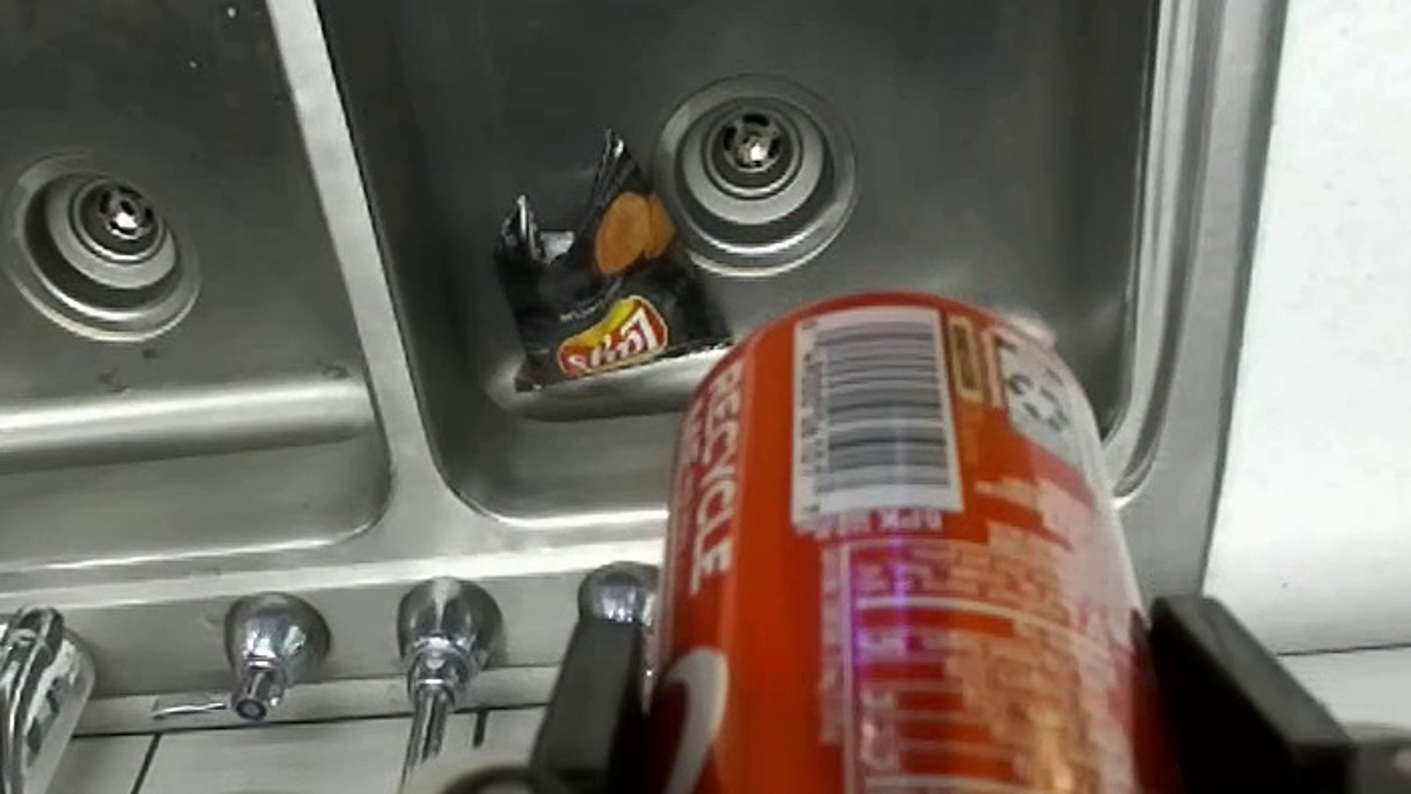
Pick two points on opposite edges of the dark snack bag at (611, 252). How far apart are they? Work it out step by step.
Real size ~ 9.9 cm
Edge pixels: (499, 279), (675, 237)
Size in pixels = sqrt((675 - 499)**2 + (279 - 237)**2) = 181 px
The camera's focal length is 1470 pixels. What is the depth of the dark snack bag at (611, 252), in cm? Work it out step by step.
Distance from the camera = focal length * real size / size in pixels = 1470 * 9.9 / 181 = 80.4 cm
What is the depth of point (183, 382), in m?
0.890
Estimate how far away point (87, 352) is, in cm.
89.0
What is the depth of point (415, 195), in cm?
75.7
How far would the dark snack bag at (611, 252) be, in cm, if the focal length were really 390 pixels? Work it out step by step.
Distance from the camera = focal length * real size / size in pixels = 390 * 9.9 / 181 = 21.3 cm
